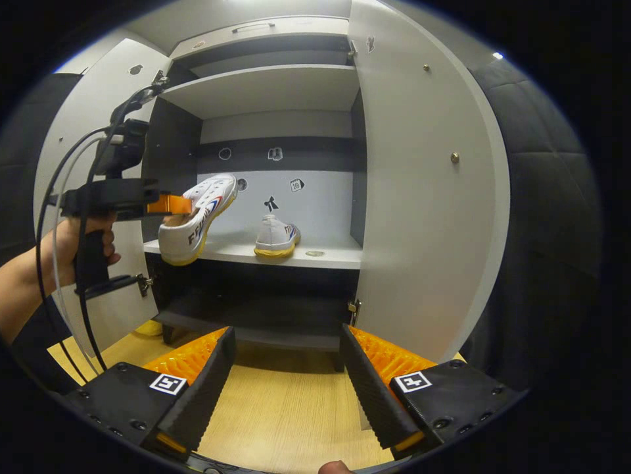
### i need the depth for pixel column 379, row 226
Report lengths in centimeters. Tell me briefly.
From the viewpoint of this photo, pixel column 379, row 226 is 28.1 cm away.

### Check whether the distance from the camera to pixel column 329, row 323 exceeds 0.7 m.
no

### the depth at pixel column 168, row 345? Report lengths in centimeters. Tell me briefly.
Relative to the camera, pixel column 168, row 345 sits at a depth of 39.9 cm.

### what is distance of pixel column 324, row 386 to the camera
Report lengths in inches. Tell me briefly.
Relative to the camera, pixel column 324, row 386 sits at a depth of 13.6 in.

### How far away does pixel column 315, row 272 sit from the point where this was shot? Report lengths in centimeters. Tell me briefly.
From the viewpoint of this photo, pixel column 315, row 272 is 64.6 cm away.

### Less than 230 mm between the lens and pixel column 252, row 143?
no

